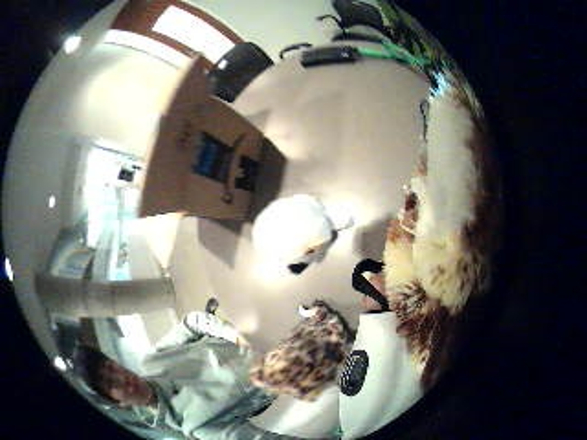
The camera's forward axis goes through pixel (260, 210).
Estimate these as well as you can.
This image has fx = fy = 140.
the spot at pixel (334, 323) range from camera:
16 centimetres.
